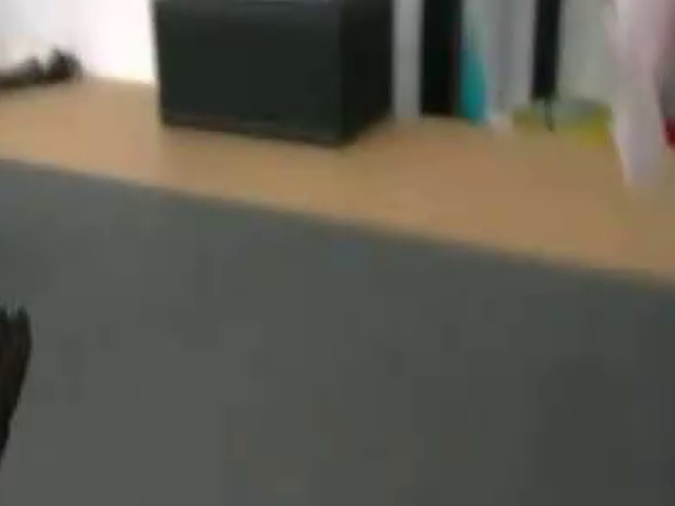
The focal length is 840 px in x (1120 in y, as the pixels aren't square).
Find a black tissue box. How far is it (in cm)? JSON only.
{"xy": [262, 65], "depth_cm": 76.0}
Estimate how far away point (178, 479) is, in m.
0.37
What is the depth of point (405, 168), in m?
0.69
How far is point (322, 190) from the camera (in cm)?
65.1
